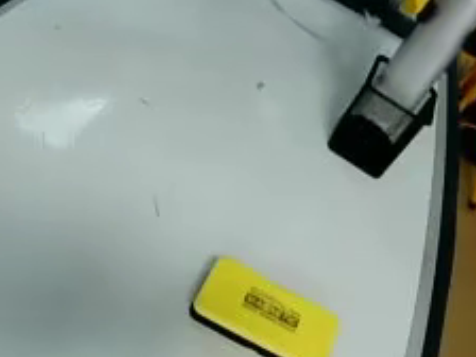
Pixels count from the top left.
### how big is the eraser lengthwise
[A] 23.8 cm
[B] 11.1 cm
[B] 11.1 cm

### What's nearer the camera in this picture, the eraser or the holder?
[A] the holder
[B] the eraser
[B] the eraser

